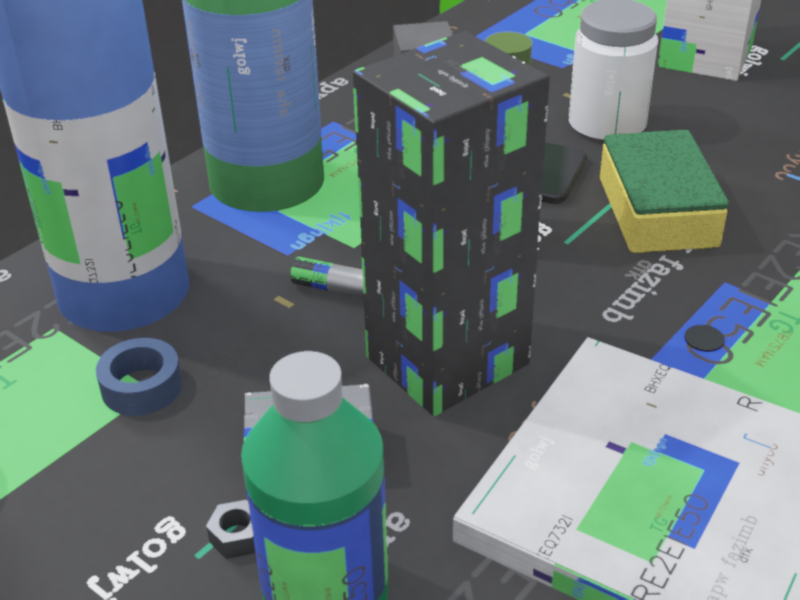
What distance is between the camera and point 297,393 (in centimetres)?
47.4

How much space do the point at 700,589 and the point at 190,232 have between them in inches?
17.47

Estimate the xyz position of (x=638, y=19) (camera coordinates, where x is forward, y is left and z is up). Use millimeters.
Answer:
(859, -179, 211)

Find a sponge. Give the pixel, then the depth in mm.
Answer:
(662,191), 784 mm

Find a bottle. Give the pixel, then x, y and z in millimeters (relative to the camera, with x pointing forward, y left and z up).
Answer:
(316, 489), at (486, 35, -81)

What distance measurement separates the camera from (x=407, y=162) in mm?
581

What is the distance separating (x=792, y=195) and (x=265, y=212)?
1.278 feet

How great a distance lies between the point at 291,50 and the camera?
0.773 m

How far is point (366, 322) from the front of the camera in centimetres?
69.3

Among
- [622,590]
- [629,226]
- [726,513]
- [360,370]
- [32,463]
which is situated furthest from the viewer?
[629,226]

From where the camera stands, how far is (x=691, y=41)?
3.217 ft

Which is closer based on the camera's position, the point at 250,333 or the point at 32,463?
the point at 32,463

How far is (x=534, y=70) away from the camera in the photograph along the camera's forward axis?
58.6 centimetres

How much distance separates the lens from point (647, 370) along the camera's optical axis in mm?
672

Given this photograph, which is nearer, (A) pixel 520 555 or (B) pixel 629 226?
(A) pixel 520 555

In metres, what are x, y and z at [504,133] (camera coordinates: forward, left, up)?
(0.583, -0.053, 0.085)

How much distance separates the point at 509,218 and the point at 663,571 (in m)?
0.200

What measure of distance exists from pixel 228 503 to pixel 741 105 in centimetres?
57.8

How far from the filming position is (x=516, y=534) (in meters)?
0.578
